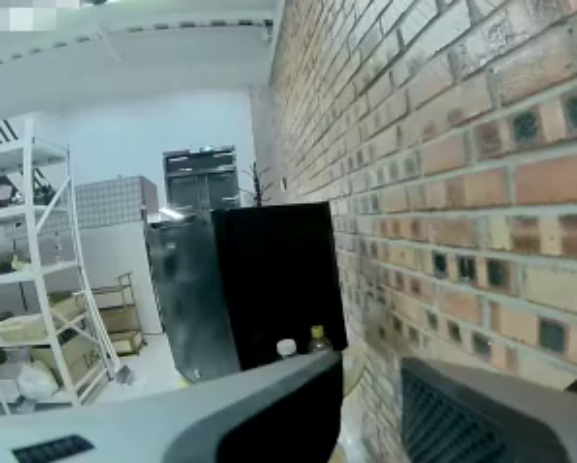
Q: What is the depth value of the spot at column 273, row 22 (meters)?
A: Somewhere near 2.06 m.
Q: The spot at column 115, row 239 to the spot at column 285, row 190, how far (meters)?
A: Straight line: 2.15 m.
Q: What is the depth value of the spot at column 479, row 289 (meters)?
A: 0.36 m from the camera.
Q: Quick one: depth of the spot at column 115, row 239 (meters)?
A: Estimated at 3.19 m.
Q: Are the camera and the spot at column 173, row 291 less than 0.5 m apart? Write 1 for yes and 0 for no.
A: 0
